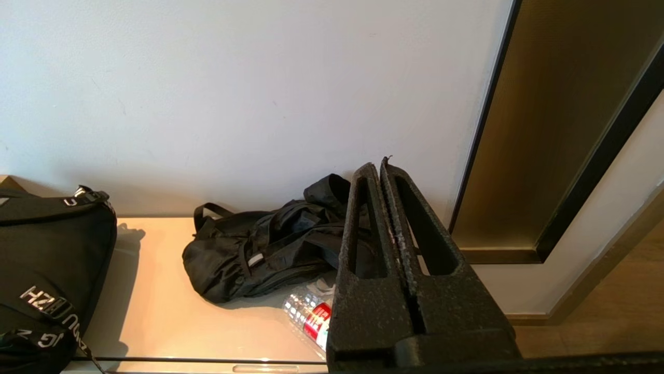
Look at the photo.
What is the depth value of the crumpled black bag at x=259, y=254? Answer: Approximately 645 mm.
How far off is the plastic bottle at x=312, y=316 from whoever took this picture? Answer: Approximately 591 mm.
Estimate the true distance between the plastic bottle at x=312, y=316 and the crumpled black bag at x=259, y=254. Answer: Approximately 154 mm.
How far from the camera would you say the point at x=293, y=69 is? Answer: Approximately 563 mm.
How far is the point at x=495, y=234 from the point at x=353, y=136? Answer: Approximately 525 mm.
